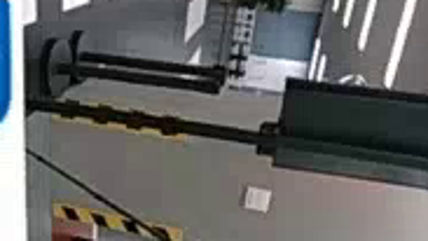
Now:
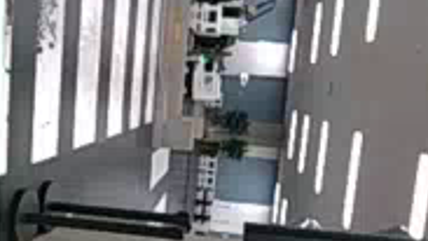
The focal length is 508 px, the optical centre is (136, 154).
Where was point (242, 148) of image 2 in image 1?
[283, 0]
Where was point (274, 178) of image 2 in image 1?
[315, 33]
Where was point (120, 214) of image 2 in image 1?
[154, 66]
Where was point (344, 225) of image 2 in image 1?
[387, 84]
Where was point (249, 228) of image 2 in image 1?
[290, 83]
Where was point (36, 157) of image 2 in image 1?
[67, 5]
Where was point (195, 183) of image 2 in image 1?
[231, 37]
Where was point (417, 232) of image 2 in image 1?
out of view
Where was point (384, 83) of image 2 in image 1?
out of view
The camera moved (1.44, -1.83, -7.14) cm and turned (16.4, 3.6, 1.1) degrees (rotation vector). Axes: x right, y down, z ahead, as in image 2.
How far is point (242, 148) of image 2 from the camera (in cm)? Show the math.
Same point in image 1: (283, 0)
Lens distortion: small
With the camera's turn undone = (283, 0) rotated by (-16.4, -3.6, -1.1) degrees = (242, 149)
Disparity in y = 149 - 148 = 1 px, too small to triangulate
Depth by eye ≈ 1048.0 cm
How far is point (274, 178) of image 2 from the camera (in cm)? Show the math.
Same point in image 1: (315, 33)
Lens distortion: small
With the camera's turn undone = (315, 33) rotated by (-16.4, -3.6, -1.1) degrees = (275, 179)
Disparity in x = 275 - 274 = 1 px, too small to triangulate
Depth by eye ≈ 1024.8 cm
